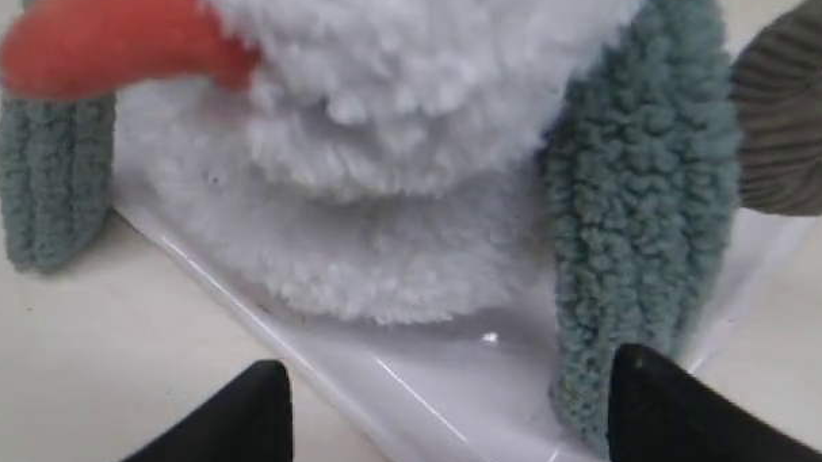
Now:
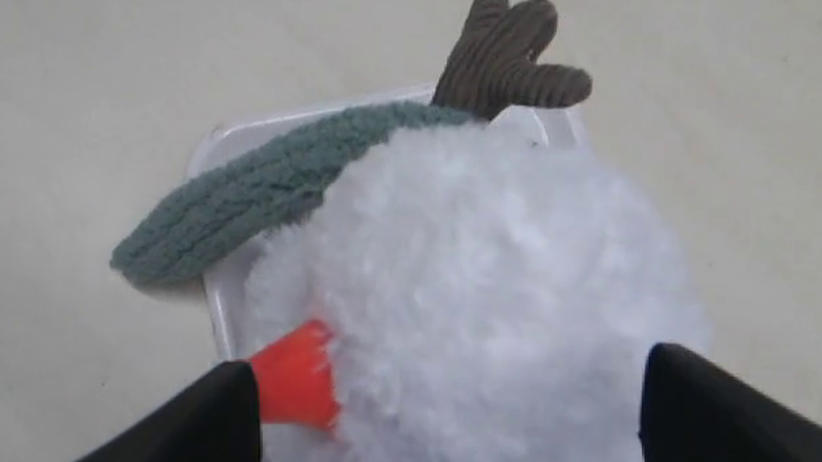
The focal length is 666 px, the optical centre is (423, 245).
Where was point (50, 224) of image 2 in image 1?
out of view
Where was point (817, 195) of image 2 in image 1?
out of view
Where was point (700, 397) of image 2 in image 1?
on the gripper
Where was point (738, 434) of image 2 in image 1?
on the gripper
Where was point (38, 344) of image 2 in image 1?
out of view
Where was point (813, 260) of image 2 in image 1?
out of view
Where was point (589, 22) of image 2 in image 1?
out of view
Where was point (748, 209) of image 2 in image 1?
out of view
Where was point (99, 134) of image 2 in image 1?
out of view
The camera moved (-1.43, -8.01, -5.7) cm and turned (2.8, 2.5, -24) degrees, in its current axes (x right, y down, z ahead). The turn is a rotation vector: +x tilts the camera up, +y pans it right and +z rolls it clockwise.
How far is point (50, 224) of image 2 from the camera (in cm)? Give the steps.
In image 1: out of view, so can't triangulate
Depth by eye ≈ 30.1 cm
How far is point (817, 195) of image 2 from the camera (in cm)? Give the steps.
In image 1: out of view, so can't triangulate
Depth by eye ≈ 36.4 cm
